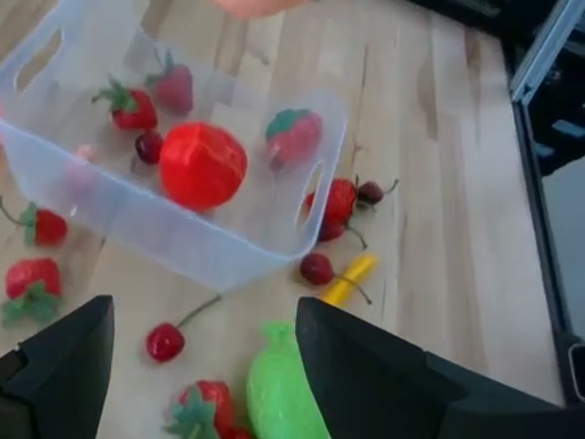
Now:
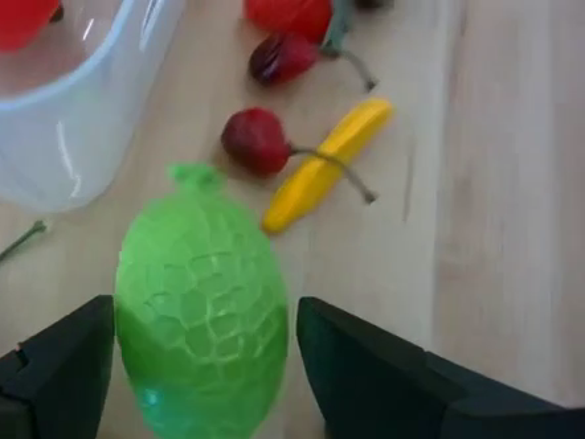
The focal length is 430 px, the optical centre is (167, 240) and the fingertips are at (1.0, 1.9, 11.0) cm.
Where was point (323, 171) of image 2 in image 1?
[348, 287]
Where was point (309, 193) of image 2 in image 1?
[342, 296]
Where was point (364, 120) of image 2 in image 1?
[364, 265]
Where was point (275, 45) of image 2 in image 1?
[324, 225]
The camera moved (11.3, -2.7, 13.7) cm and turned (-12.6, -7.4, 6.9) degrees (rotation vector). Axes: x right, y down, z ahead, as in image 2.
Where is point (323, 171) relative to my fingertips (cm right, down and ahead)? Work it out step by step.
In image 1: (348, 287)
Lens distortion: small
With the camera's turn undone = (348, 287) rotated by (12.6, 7.4, -6.9) degrees = (418, 165)
Shift in x = 418 - 323 = 95 px
Pixels from centre = 418 - 167 = 251 px
Depth = (focal length * move right - pixels from centre * move ahead) / shift = (430 * 11.3 - 251 * 13.7) / 95 = (4859 - 3438.7) / 95 = 1420.3 / 95 = 15.0 cm
Right of the camera = (x - centre x) * depth / focal length = (323 - 167) * 15.0 / 430 = 5.4 cm
Down from the camera = (y - centre y) * depth / focal length = (171 - 240) * 15.0 / 430 = -2.4 cm
From the fingertips = (right, down, depth) - fingertips = (5.4, -2.4, 15.0) - (1.0, 1.9, 11.0) = (4.4, -4.3, 4.0) cm
Between the fingers? no
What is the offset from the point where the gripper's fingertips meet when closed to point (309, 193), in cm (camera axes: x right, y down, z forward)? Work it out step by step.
In image 1: (342, 296)
Lens distortion: small
With the camera's turn undone = (342, 296) rotated by (12.6, 7.4, -6.9) degrees = (411, 175)
Shift in x = 411 - 309 = 102 px
Pixels from centre = 411 - 167 = 244 px
Depth = (focal length * move right - pixels from centre * move ahead) / shift = (430 * 11.3 - 244 * 13.7) / 102 = (4859 - 3342.8) / 102 = 1516.2 / 102 = 14.9 cm
Right of the camera = (x - centre x) * depth / focal length = (309 - 167) * 14.9 / 430 = 4.9 cm
Down from the camera = (y - centre y) * depth / focal length = (193 - 240) * 14.9 / 430 = -1.6 cm
From the fingertips = (right, down, depth) - fingertips = (4.9, -1.6, 14.9) - (1.0, 1.9, 11.0) = (3.9, -3.5, 3.9) cm
Between the fingers? no
